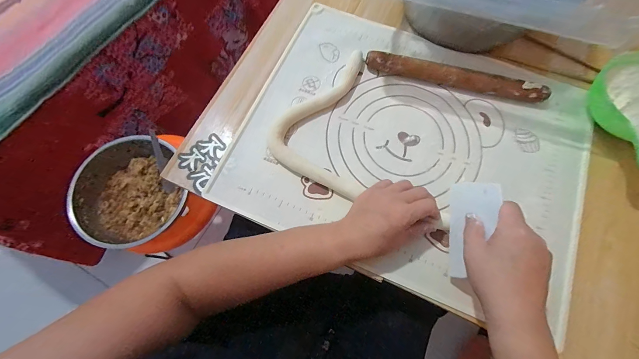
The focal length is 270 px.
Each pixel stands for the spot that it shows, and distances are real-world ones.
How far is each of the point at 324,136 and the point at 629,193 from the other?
453 mm

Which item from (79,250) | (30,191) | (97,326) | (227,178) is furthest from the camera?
(79,250)

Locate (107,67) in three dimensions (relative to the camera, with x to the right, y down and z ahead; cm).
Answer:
(-47.5, -25.1, 61.1)

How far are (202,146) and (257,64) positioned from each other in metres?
0.171

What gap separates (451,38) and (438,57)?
0.033m

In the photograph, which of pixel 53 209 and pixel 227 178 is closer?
pixel 227 178

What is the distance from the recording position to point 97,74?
602 mm

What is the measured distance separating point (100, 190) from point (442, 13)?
2.432 feet

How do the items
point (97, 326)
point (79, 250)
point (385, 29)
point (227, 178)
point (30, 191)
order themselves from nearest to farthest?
point (97, 326), point (227, 178), point (385, 29), point (30, 191), point (79, 250)

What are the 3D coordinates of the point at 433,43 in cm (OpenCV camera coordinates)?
(19.4, -23.0, 46.2)

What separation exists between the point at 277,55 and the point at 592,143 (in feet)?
1.715

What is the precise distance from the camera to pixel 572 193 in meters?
0.391

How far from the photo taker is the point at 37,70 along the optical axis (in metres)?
0.529

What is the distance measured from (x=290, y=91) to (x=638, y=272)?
54.5 cm

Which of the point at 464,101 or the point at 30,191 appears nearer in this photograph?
the point at 464,101

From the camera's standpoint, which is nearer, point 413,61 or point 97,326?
point 97,326

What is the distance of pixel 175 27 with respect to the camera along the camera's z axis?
2.318ft

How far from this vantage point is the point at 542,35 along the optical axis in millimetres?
485

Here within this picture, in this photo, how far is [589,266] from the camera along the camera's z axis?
362mm

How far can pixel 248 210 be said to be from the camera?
38.7cm

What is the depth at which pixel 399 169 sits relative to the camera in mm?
403

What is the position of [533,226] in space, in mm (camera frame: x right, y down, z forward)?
(300, 66, 383)

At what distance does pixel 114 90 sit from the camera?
0.643 metres
